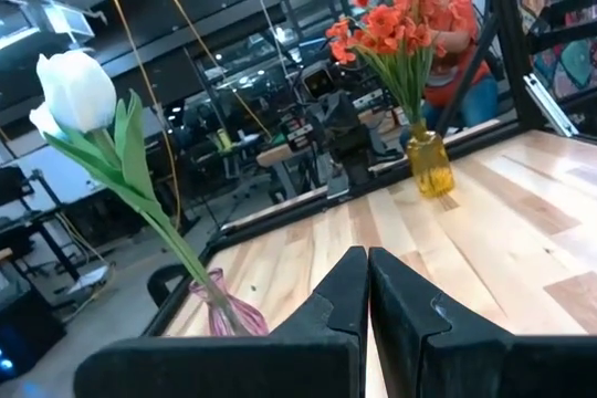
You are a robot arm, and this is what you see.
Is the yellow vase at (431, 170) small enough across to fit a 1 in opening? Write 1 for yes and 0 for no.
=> 0
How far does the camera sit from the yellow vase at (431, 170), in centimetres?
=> 59.8
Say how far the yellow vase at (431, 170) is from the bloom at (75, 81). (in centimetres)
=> 50.3
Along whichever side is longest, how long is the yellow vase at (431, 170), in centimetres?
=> 12.6
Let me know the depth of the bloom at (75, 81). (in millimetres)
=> 205
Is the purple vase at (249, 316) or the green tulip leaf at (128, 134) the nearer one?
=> green tulip leaf
